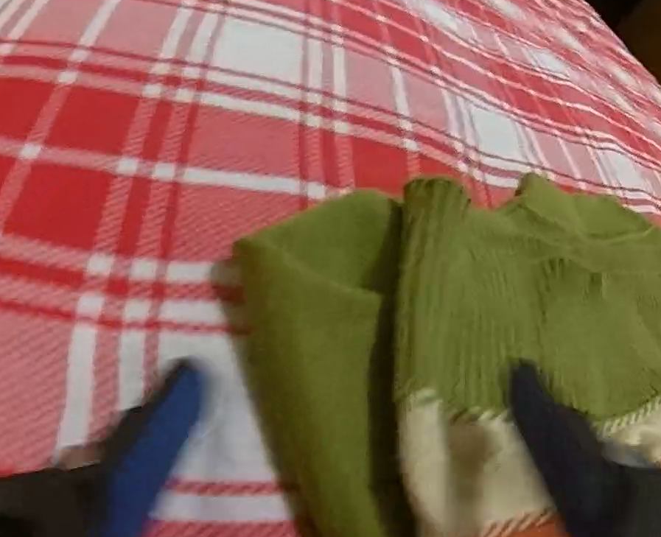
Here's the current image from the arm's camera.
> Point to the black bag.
There isn't a black bag in this view.
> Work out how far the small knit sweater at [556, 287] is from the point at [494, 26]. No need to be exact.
14 in
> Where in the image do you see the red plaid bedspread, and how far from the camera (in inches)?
[70, 74], 6 in
